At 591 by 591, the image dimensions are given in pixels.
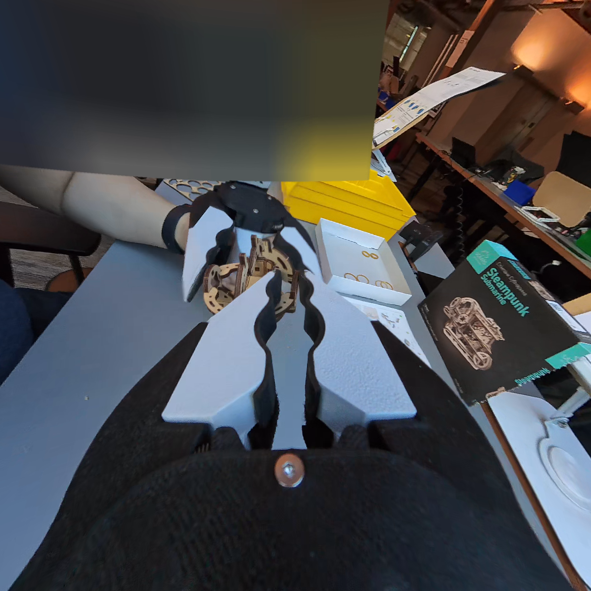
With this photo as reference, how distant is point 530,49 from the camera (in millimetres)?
4559

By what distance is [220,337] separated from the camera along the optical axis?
88mm

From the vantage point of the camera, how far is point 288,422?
0.923 ft

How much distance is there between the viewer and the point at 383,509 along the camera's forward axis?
0.04 m

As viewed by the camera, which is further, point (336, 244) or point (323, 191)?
point (336, 244)

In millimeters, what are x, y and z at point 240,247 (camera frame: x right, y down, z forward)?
(-55, -48, 251)

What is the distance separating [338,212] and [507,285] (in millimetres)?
340

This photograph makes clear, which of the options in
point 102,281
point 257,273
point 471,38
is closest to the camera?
point 257,273

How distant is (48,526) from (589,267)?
200.2 centimetres

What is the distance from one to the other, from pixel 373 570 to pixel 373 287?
439 mm

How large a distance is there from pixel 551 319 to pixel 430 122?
5.33 m

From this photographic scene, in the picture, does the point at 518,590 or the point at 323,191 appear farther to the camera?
the point at 323,191

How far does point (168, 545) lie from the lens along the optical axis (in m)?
0.04

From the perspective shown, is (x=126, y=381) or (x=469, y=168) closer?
(x=126, y=381)

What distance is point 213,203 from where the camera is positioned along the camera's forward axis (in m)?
0.23

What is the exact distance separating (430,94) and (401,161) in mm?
4488

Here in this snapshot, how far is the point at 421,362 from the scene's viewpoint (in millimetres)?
79

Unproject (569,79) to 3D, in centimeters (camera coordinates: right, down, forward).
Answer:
(497.5, -394.6, 461.5)

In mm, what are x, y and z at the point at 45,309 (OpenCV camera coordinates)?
(-377, 21, 379)

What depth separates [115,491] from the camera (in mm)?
50

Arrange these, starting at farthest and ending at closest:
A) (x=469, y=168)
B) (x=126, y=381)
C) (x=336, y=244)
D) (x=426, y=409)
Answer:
1. (x=469, y=168)
2. (x=336, y=244)
3. (x=126, y=381)
4. (x=426, y=409)

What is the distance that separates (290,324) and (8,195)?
1682 millimetres

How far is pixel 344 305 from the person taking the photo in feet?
0.34
